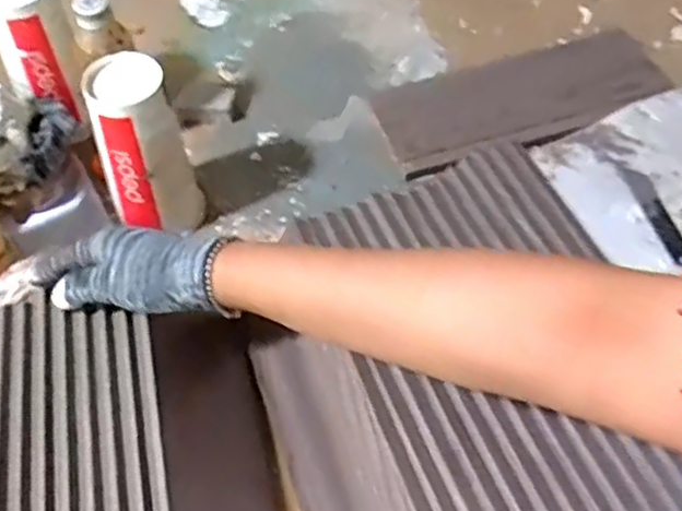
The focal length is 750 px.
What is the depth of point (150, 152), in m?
0.617
